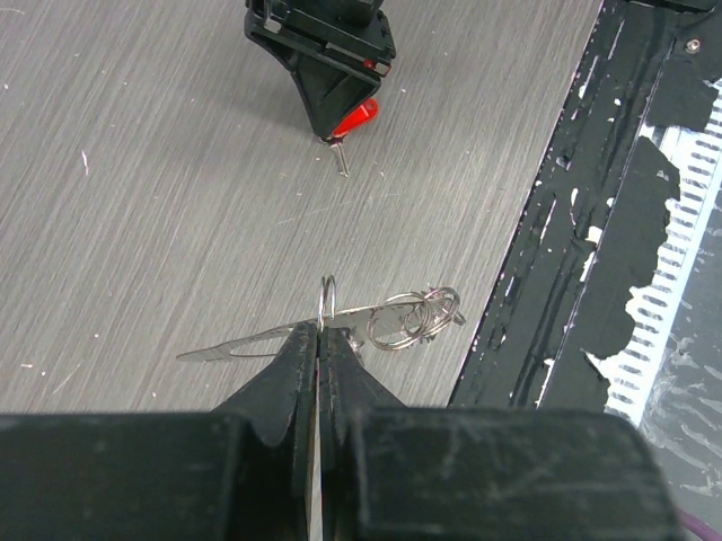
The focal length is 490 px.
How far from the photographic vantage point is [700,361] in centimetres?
37.0

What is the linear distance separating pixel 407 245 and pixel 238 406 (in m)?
0.33

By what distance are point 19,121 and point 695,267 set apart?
59.5 centimetres

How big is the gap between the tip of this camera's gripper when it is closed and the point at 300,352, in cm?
3.6

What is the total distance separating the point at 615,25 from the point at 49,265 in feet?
1.74

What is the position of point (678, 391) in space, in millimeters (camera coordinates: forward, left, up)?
(366, -228, -88)

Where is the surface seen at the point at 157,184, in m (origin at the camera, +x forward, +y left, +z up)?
(0.418, 0.181, 0.076)

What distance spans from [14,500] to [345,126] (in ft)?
1.33

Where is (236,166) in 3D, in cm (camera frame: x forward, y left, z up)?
(41.8, 10.9, 9.1)

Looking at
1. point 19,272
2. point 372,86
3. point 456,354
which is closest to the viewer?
point 372,86

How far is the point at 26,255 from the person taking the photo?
41.2 centimetres

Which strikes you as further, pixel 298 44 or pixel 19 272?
pixel 19 272

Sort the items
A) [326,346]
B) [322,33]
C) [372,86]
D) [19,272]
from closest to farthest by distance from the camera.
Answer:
[326,346]
[322,33]
[372,86]
[19,272]

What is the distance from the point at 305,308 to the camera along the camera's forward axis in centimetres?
39.2

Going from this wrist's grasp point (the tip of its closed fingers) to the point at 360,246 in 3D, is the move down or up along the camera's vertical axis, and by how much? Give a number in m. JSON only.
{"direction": "up", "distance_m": 0.038}

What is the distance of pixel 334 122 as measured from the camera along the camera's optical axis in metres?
0.39

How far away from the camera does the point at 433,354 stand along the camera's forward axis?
381 millimetres

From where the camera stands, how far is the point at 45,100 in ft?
1.45

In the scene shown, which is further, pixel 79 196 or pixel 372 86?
pixel 79 196

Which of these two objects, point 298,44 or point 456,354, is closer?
point 298,44

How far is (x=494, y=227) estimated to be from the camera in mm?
397

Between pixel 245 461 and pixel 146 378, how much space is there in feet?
1.28

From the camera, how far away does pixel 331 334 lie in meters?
0.13

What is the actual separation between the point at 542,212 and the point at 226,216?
0.26 m

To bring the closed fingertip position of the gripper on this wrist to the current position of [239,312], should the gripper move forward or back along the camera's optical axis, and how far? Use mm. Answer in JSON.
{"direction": "forward", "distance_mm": 245}

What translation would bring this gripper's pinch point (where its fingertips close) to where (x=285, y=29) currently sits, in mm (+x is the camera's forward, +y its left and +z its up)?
(160, 34, 173)

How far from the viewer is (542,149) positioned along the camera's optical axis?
408mm
